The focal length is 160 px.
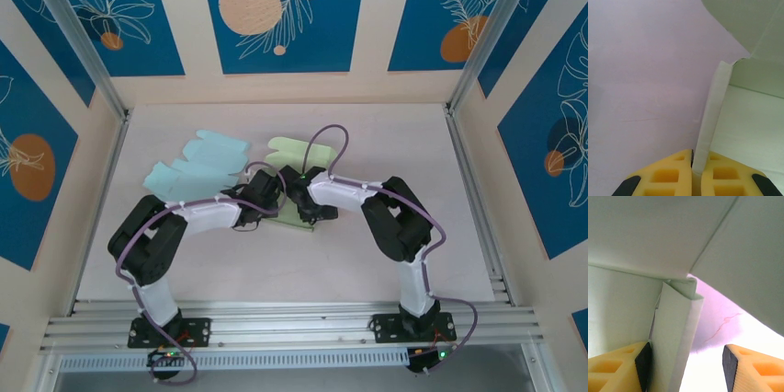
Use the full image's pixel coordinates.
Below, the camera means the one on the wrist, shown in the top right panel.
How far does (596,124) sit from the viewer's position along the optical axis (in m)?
0.11

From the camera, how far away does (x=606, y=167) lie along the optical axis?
10.9 cm

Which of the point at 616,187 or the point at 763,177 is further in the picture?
the point at 616,187

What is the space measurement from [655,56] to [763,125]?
3.68 inches

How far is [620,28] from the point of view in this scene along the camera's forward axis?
0.402ft

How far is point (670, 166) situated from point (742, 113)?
0.06m

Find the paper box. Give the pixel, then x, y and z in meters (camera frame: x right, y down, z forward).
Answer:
(775,123), at (0.064, 0.018, 0.111)

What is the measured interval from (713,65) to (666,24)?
1.93 inches

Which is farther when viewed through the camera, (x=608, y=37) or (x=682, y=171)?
(x=608, y=37)

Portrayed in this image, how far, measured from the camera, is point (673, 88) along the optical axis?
120mm

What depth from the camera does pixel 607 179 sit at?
0.355 feet

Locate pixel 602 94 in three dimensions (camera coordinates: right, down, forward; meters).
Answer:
(-0.058, -0.002, 0.115)

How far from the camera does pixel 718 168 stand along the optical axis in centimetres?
7.0

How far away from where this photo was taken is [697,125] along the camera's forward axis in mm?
117

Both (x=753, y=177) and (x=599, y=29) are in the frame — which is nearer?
(x=753, y=177)

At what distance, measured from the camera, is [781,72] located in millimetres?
106

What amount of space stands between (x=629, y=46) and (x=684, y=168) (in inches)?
3.79

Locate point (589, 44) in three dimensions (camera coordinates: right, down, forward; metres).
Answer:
(-0.071, -0.039, 0.119)
